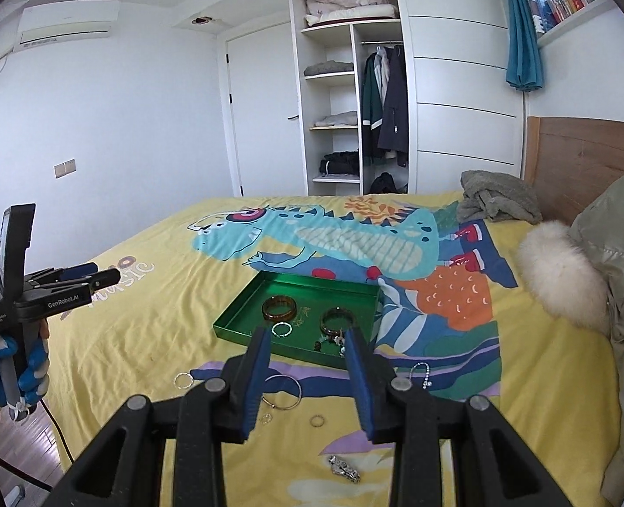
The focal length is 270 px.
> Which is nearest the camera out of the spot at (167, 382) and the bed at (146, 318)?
Pretty sure it's the spot at (167, 382).
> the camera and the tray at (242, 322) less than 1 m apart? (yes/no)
yes
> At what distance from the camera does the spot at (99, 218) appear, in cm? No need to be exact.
It's about 149 cm away.
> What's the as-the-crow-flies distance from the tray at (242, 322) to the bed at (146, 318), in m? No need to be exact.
It comes to 0.27 m.
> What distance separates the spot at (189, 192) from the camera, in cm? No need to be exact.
The spot at (189, 192) sits about 229 cm away.
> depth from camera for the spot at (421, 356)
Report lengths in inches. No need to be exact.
Roughly 16 in from the viewpoint.
